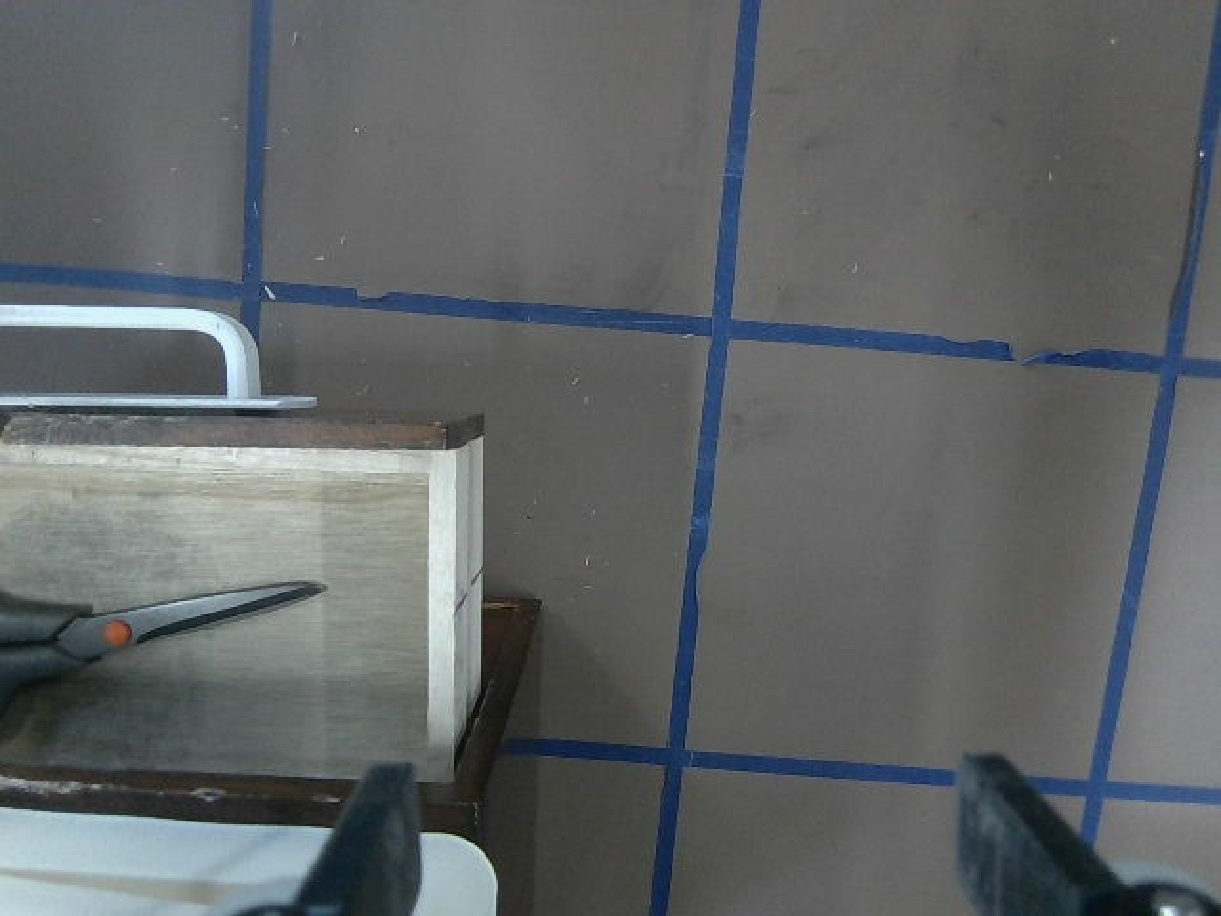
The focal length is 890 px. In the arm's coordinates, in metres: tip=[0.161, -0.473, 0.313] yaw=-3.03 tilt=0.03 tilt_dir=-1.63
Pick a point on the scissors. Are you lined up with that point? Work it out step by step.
Scissors: at (48, 640)
Where the gripper would land: (639, 522)
Error right in the picture ≈ -0.229 m
Error up in the picture ≈ -0.018 m
Picture right, in the arm's axes = (cos(yaw), sin(yaw)) = (cos(-3.03), sin(-3.03)) = (-0.994, -0.111)
Picture up, in the arm's axes = (-sin(yaw), cos(yaw)) = (0.111, -0.994)
Move = error right × picture right + error up × picture up = -0.229 × (-0.994, -0.111) + (-0.018) × (0.111, -0.994) = (0.226, 0.043) m
Goal = tip + move = (0.161, -0.473) + (0.226, 0.043) = (0.387, -0.430) m
Length of the move = √(0.226² + 0.043²) = 0.230 m
Lined up (within 0.02 m)? 0.230 ≥ 0.02, so no
